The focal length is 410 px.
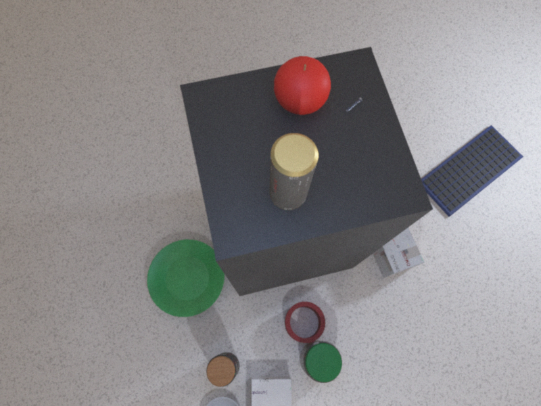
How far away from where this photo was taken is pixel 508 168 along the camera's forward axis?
3.853 feet

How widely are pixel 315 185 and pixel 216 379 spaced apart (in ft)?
1.729

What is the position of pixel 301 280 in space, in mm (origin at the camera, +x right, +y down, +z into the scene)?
(83, 204, 1070)

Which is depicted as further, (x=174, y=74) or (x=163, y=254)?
(x=174, y=74)

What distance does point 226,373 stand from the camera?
873 mm

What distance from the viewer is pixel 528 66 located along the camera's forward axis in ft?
4.254

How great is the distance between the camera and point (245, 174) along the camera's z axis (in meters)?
0.584

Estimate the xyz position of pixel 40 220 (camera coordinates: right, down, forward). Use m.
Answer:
(-0.633, 0.049, 1.120)

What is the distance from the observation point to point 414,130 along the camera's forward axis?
4.005ft

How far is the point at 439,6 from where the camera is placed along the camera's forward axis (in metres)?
1.365

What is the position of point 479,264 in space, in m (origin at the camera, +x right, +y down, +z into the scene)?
(0.565, 0.166, 1.100)

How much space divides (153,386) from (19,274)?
46.5 cm

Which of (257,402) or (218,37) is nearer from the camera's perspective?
(257,402)

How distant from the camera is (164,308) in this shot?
3.388 feet

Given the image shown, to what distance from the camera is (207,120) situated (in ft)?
2.000

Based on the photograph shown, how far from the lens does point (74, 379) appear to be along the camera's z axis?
3.279 feet

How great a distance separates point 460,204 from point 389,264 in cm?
31.0

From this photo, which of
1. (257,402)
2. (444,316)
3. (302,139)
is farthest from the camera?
(444,316)

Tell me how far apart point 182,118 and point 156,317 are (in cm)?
57.7

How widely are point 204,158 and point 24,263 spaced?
77.9 cm

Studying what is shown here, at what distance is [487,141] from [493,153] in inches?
1.58

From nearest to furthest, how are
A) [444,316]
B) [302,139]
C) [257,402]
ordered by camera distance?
[302,139] → [257,402] → [444,316]

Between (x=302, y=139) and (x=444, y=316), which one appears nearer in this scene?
(x=302, y=139)
